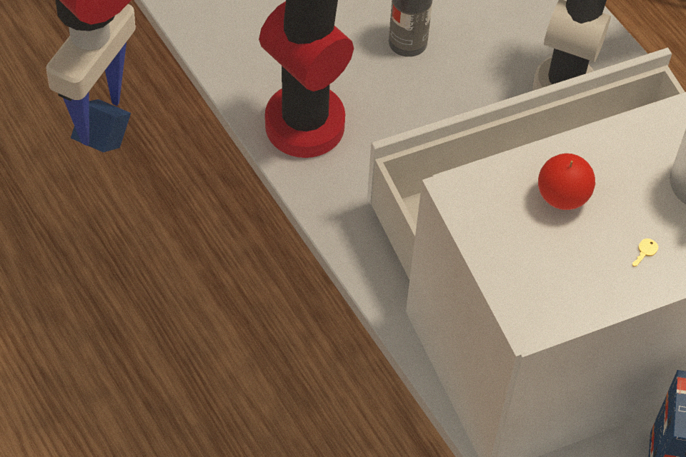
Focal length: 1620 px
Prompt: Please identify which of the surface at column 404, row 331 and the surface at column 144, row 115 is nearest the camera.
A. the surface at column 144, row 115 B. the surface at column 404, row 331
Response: B

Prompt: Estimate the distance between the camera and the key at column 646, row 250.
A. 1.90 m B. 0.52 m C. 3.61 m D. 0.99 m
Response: A

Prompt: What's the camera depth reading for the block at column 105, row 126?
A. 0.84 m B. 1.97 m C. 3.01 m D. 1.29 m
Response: B

